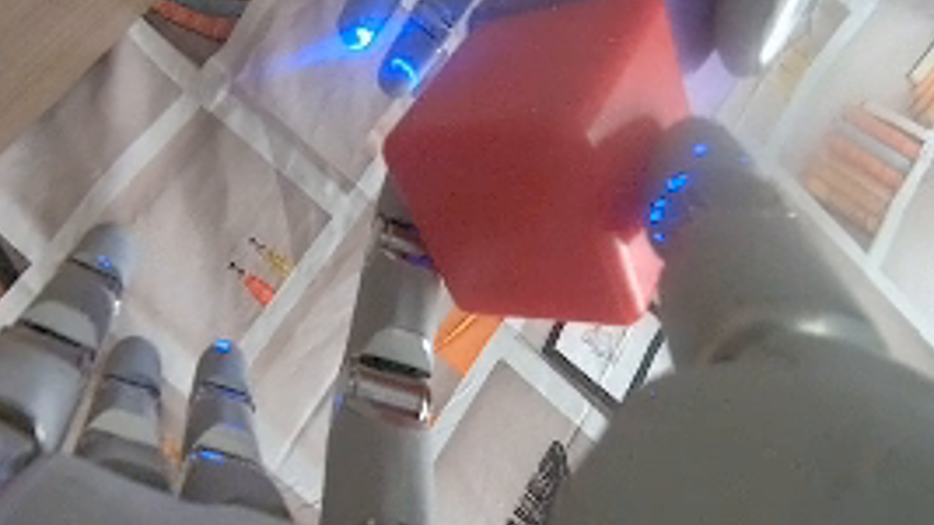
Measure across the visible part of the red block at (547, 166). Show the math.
Actual size ≈ 5.7 cm
Edges: (511, 20), (586, 319)
Size in pixels = √((586 - 511)² + (319 - 20)²) = 308 px
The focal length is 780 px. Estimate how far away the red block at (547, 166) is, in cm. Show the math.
Distance from the camera = focal length · actual size / size in pixels = 780 · 5.7 / 308 = 14.4 cm
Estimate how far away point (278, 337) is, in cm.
60.3
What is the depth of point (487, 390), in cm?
64.2
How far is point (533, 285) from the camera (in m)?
0.152
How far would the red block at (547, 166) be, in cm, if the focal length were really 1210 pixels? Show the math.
Distance from the camera = focal length · actual size / size in pixels = 1210 · 5.7 / 308 = 22.4 cm
